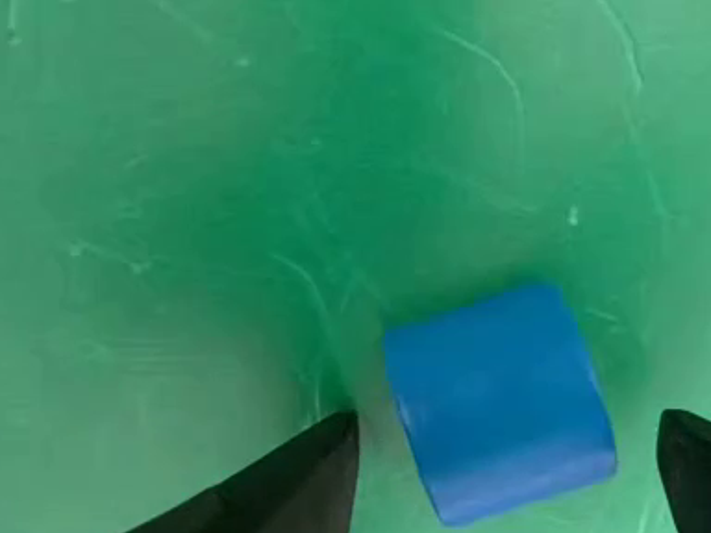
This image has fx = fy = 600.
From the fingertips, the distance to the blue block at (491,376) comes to 2.3 centimetres.
